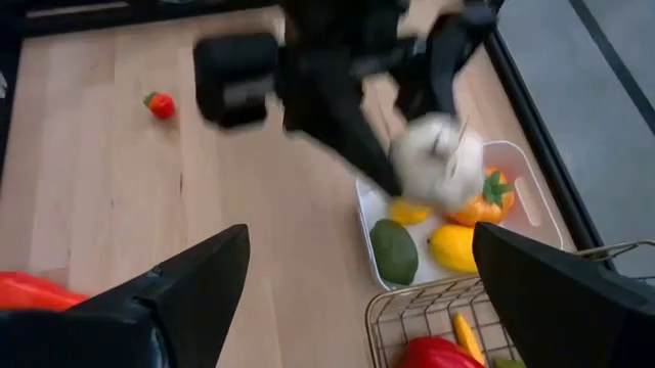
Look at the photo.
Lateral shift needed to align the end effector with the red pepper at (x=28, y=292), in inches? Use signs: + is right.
-13.2
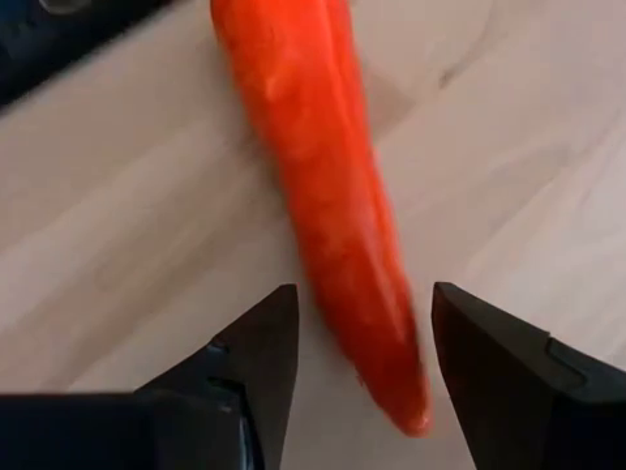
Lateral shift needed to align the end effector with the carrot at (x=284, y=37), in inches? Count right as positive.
-0.8
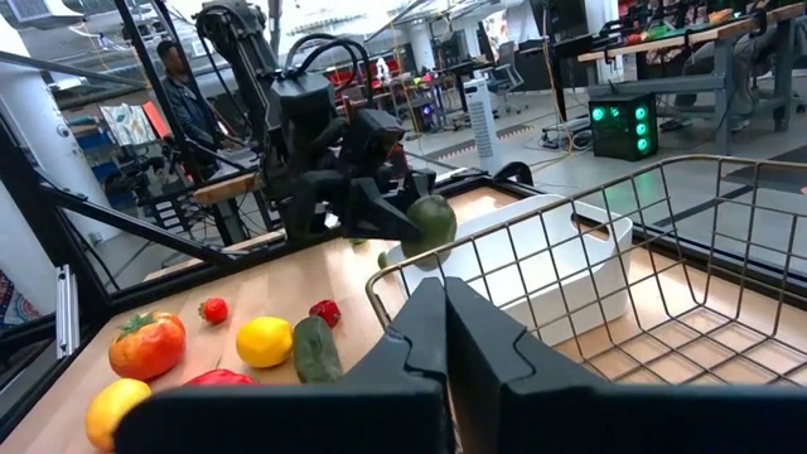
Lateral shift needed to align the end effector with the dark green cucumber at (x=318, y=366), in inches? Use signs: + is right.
-3.3
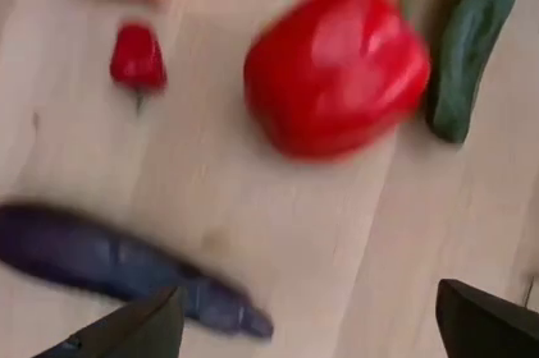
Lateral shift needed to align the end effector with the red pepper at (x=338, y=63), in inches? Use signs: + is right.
0.7
